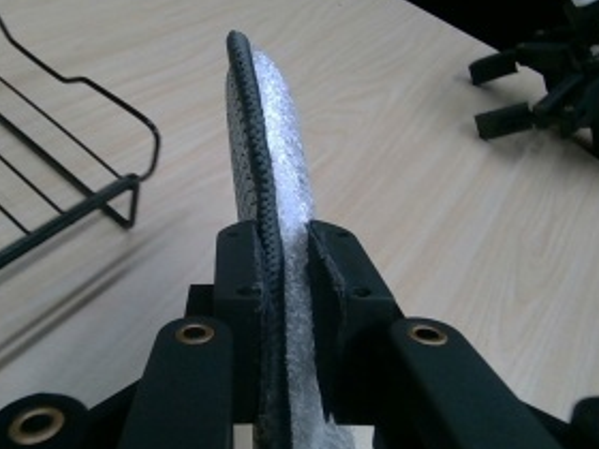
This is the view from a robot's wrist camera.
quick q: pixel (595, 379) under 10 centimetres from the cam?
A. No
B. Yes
A.

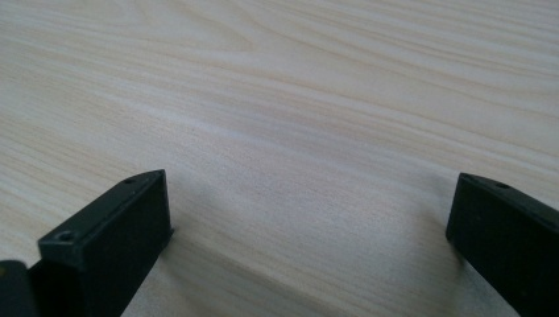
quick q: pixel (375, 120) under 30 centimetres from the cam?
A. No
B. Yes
B.

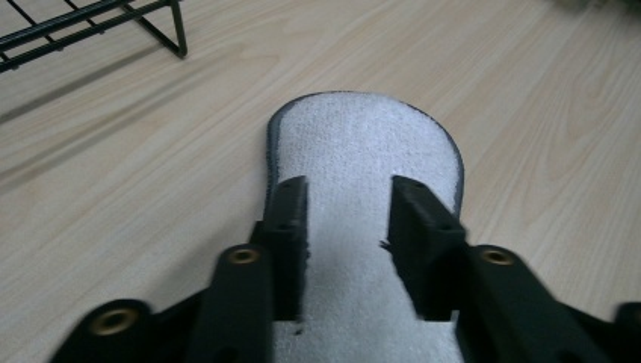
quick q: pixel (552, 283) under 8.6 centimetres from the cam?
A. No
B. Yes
A.

